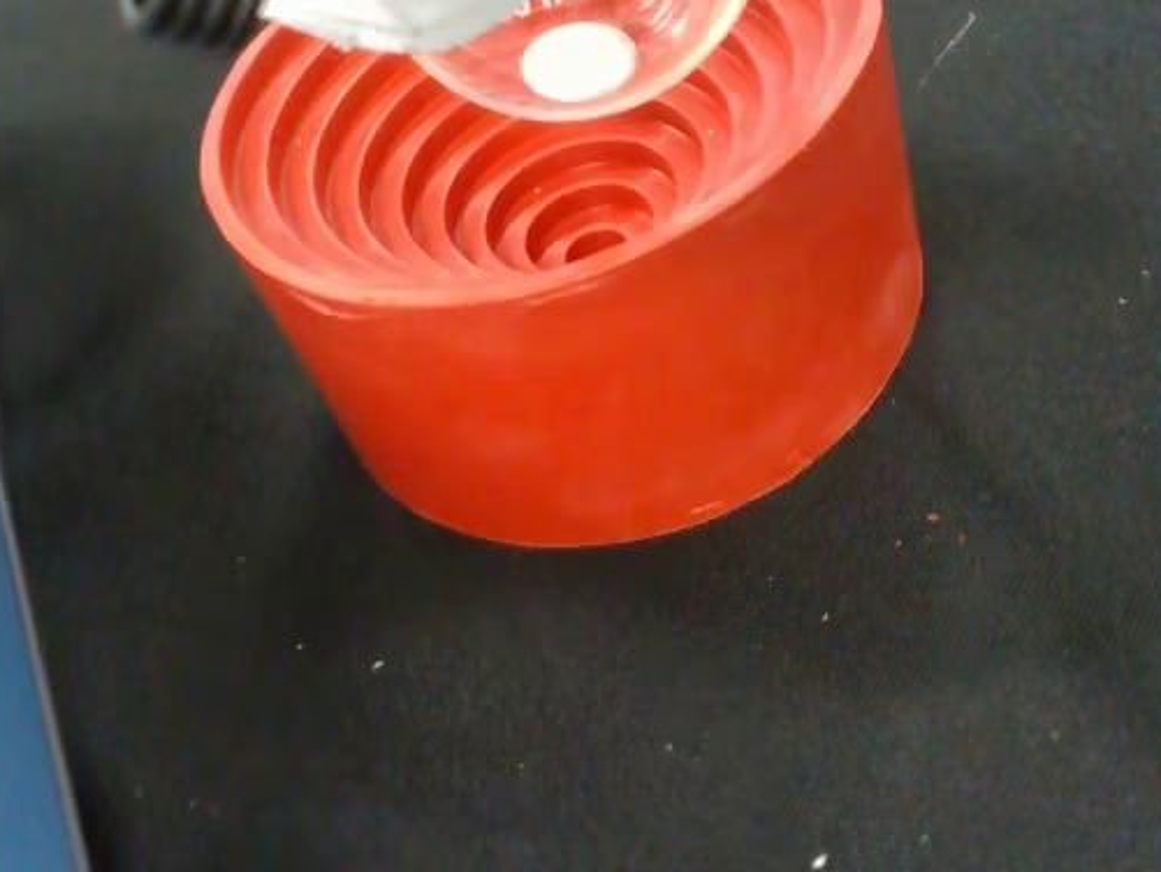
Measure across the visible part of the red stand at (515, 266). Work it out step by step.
True size ≈ 8.5 cm
Endpoints: (287, 340), (905, 142)
Apparent size = √((905 − 287)² + (340 − 142)²) = 649 px
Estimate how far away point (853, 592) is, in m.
0.174
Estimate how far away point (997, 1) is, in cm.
24.3
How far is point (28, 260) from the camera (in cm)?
28.1
